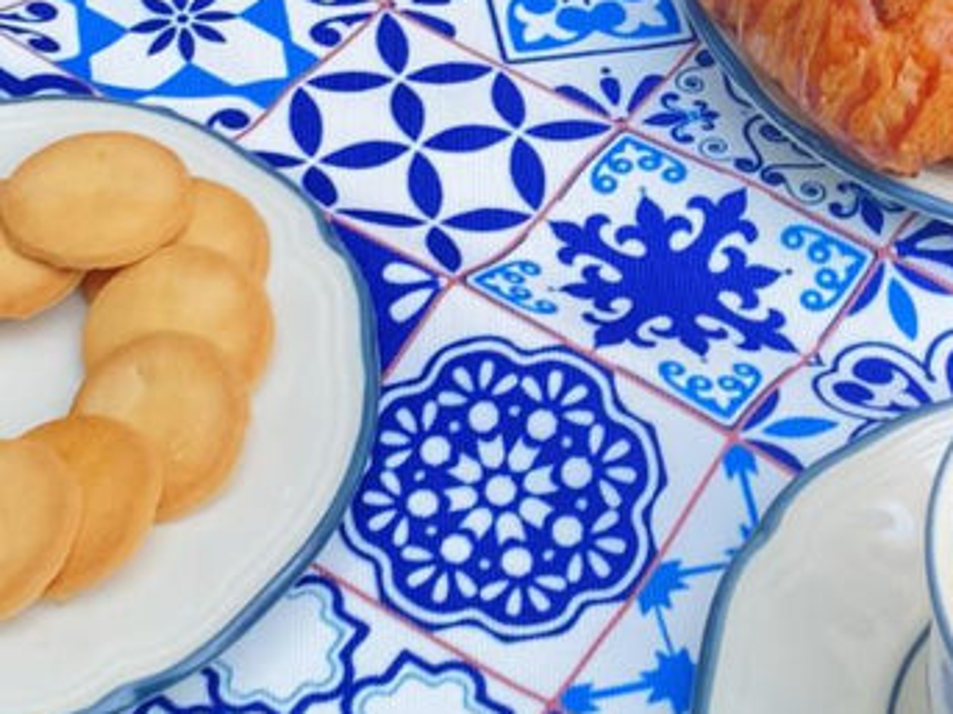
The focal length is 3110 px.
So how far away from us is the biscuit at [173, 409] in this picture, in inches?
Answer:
Roughly 28.9 in from the viewpoint.
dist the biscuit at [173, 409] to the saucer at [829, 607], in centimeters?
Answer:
They're about 16.0 cm apart.
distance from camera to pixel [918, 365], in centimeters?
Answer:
Looks like 80.8 cm.
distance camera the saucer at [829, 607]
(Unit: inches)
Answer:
Roughly 28.1 in.
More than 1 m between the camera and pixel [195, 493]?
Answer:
No.
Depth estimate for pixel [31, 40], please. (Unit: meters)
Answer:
It's roughly 0.890 m from the lens.
